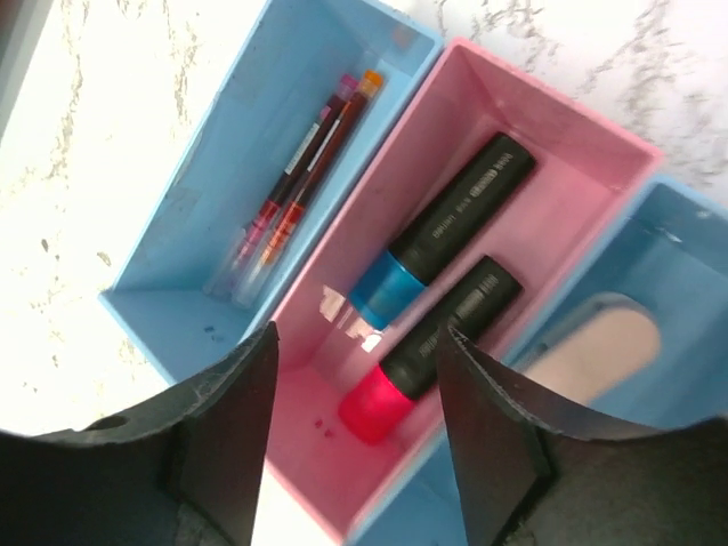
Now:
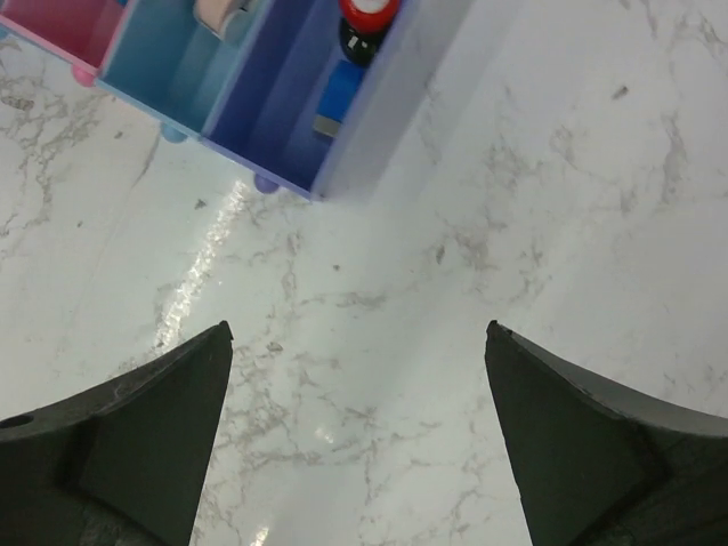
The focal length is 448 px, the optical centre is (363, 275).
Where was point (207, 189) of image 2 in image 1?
out of view
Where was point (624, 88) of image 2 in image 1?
out of view
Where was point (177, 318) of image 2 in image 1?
out of view
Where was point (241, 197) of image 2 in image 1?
out of view
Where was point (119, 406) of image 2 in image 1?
on the gripper
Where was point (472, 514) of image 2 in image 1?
out of view
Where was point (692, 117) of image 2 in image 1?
out of view
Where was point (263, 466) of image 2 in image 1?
out of view
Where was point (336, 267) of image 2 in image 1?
out of view
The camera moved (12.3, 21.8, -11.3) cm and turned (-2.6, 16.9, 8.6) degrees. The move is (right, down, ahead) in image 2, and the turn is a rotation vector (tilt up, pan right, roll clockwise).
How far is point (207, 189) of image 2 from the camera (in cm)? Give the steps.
Same point in image 1: out of view, so can't triangulate
Depth by eye ≈ 35.0 cm
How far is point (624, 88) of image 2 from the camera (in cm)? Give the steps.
Same point in image 1: out of view, so can't triangulate
Depth by eye ≈ 32.3 cm
